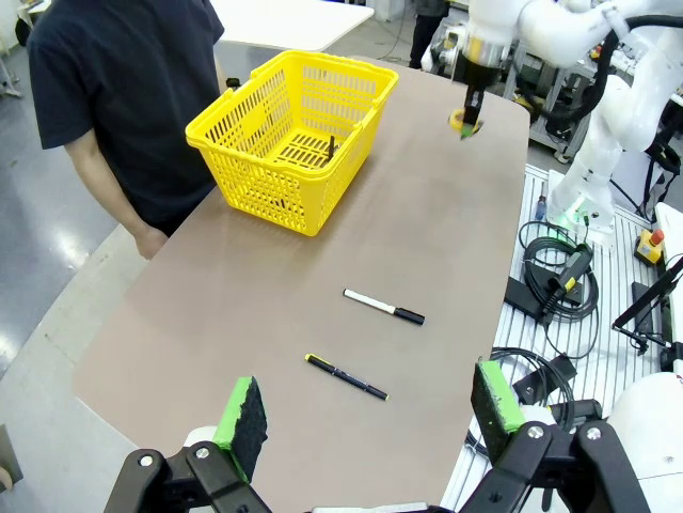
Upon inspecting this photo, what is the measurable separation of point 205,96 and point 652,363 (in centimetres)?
123.4

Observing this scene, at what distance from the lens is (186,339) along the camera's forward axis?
1.854ft

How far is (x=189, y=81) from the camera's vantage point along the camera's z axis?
28.08 inches

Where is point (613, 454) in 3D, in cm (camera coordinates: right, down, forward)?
(7.2, 5.1, 7.4)

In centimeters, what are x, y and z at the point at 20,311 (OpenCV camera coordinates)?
(-167.0, 27.0, 151.1)

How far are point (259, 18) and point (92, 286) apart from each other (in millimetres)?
1455

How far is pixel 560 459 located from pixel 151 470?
0.359ft

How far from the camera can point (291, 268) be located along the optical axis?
0.648 m

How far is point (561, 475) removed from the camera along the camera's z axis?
86mm

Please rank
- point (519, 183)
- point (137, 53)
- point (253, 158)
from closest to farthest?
1. point (253, 158)
2. point (137, 53)
3. point (519, 183)

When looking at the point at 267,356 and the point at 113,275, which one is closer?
the point at 267,356

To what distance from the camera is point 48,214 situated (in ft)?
6.213

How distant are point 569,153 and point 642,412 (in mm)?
2402

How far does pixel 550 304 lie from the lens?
0.754 metres

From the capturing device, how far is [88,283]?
1.628 meters

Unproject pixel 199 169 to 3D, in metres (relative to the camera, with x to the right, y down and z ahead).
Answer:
(-0.323, -0.207, 0.829)

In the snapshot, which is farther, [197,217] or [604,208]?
[604,208]

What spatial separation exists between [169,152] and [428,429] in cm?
72.0

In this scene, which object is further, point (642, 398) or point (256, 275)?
point (256, 275)

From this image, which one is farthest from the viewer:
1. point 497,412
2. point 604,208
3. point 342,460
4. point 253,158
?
point 604,208

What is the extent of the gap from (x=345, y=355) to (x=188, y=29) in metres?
0.677

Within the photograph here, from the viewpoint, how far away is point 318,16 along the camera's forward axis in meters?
1.389

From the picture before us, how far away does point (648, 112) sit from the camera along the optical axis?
1.942 feet
